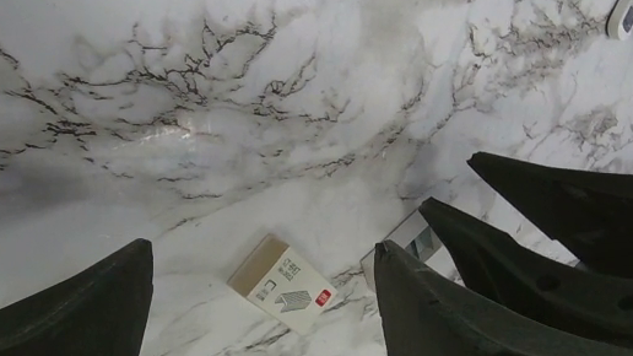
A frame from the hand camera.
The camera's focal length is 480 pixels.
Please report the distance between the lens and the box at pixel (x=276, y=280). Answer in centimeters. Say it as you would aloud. Twenty-two centimetres.
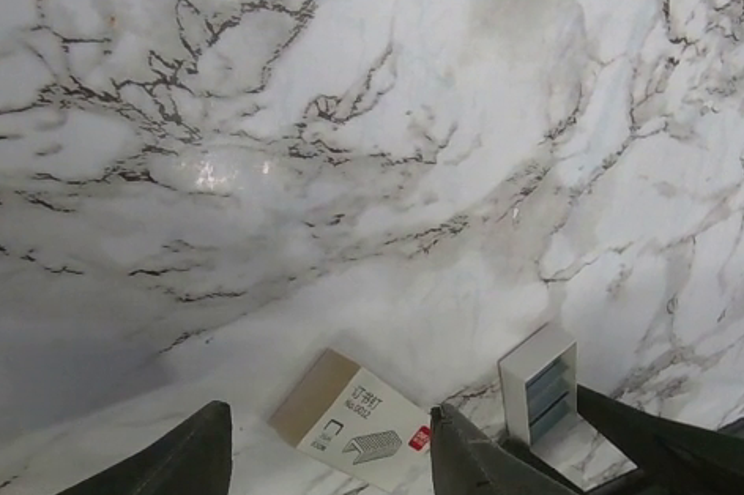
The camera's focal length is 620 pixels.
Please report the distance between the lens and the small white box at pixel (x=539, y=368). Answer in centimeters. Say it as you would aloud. Twenty-five centimetres.
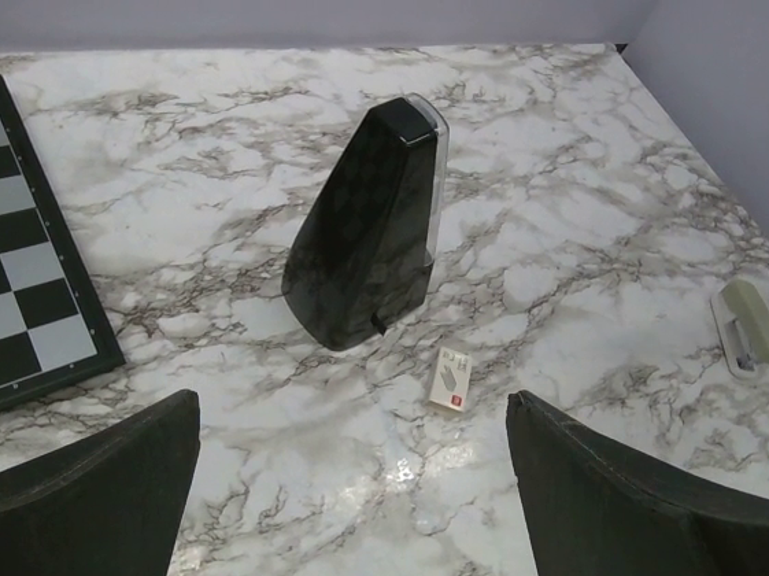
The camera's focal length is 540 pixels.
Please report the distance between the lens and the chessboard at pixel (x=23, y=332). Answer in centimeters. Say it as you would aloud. Thirty-eight centimetres.
